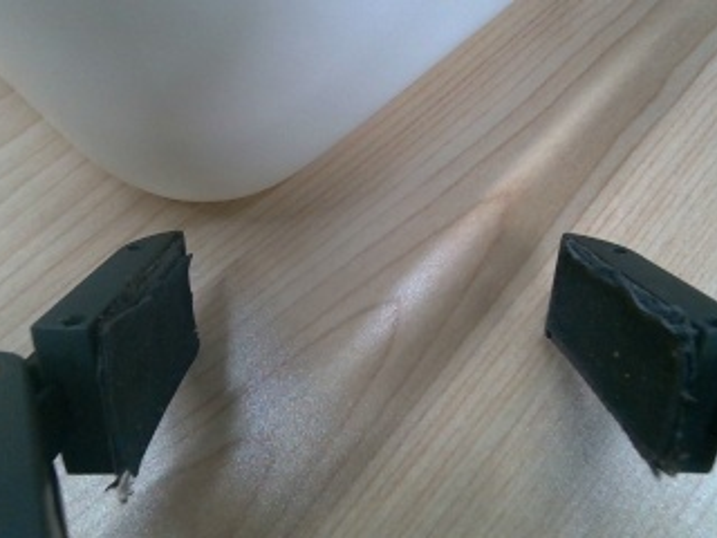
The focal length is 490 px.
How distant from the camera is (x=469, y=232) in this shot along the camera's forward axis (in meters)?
0.124

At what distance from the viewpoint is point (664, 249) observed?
0.125m

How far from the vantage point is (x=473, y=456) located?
10.4 cm

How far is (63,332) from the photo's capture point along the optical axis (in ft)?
0.209

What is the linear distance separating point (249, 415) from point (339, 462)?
0.022m

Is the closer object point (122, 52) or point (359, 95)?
point (122, 52)

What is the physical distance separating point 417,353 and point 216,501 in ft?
0.173

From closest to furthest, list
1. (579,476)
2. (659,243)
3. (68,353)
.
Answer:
1. (68,353)
2. (579,476)
3. (659,243)

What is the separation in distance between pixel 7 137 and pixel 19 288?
0.148 feet

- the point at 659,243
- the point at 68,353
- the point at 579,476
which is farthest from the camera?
the point at 659,243

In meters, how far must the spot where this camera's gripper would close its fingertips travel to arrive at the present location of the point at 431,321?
0.012

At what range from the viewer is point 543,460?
4.10 inches

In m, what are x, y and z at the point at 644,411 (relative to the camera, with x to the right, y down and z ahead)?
(0.042, 0.021, 0.073)

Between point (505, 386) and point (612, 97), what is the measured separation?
0.302 feet

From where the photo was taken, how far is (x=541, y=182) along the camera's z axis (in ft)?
0.428

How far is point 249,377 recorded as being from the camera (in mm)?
107

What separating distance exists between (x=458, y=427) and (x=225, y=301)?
60 millimetres

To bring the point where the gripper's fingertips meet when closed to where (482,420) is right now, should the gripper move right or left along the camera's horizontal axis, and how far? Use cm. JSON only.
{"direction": "right", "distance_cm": 2.2}

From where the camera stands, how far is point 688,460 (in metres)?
0.068

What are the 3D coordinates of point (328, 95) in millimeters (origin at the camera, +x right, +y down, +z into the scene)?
(-7, -40, 111)

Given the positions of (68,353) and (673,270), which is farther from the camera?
(673,270)

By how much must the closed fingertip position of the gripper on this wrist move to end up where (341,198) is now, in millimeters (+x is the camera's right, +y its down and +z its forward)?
(-10, -26, 12)

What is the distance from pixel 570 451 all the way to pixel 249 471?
2.68 inches

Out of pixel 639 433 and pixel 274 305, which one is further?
pixel 274 305

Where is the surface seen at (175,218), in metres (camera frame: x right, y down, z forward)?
(-0.046, -0.013, 0.121)

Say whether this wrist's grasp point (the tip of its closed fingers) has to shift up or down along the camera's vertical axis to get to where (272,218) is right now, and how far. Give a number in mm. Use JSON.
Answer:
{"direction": "up", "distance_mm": 20}

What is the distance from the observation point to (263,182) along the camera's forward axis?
0.118 m
